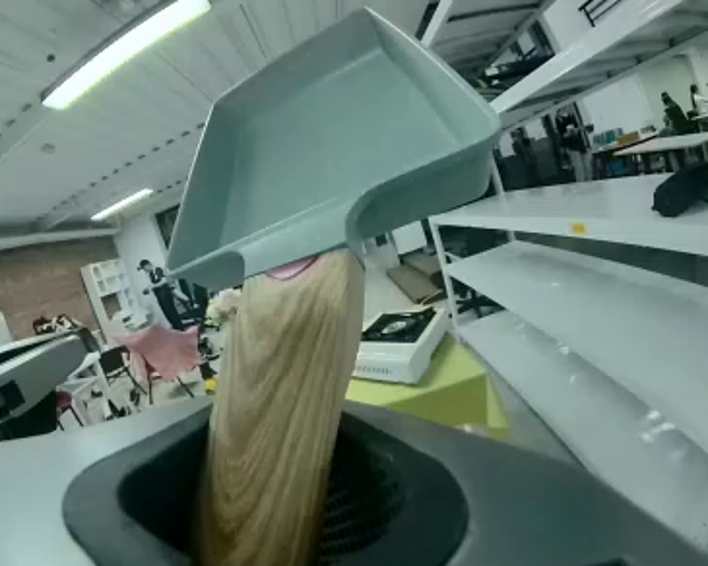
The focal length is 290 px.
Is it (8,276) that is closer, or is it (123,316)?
(8,276)

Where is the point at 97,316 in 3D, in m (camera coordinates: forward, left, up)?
(3.998, 4.499, -0.748)

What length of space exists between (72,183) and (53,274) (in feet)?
6.12

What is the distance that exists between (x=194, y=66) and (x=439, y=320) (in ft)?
8.78

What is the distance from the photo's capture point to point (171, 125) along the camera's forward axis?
2.64 metres

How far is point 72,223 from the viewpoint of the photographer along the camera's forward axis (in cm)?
364.3

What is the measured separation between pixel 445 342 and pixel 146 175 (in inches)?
165.95

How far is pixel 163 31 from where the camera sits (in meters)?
1.00

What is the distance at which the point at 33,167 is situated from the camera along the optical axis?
5.998ft

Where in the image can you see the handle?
(268, 473)

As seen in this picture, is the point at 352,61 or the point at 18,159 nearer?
the point at 352,61

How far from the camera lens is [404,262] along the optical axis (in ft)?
16.37

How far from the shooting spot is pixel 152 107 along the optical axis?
213.3 cm

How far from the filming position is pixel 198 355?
108.13 inches

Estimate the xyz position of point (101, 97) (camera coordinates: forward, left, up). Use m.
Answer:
(1.579, 2.042, 1.576)

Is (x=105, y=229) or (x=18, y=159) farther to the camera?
(x=105, y=229)

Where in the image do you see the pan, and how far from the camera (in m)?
(324, 154), 0.161 m

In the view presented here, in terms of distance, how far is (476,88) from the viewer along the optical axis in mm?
1322

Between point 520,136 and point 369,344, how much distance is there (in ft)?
20.97
